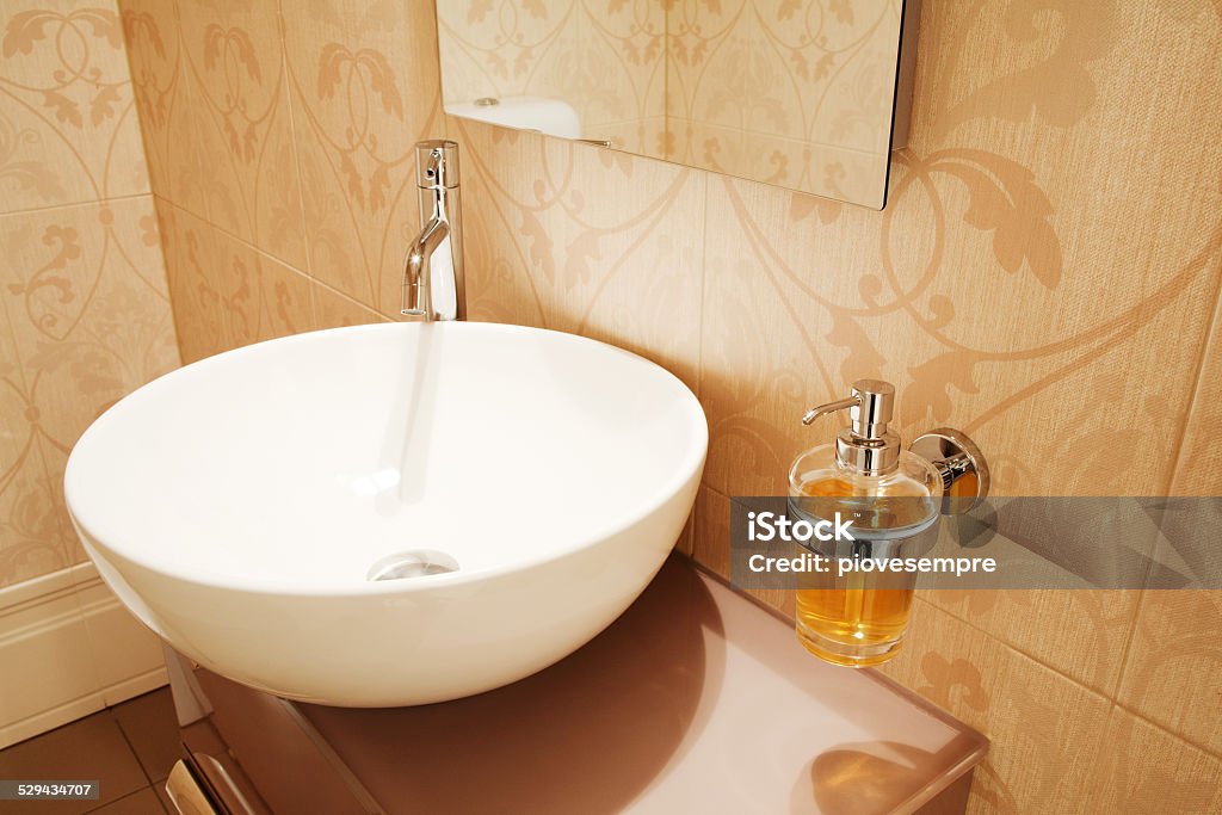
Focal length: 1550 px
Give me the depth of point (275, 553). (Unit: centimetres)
108.0
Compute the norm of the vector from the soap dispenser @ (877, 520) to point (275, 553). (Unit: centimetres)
43.9
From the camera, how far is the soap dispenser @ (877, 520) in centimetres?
86.7
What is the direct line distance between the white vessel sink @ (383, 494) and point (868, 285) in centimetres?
41.2
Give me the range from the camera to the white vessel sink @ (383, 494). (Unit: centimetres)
115.7
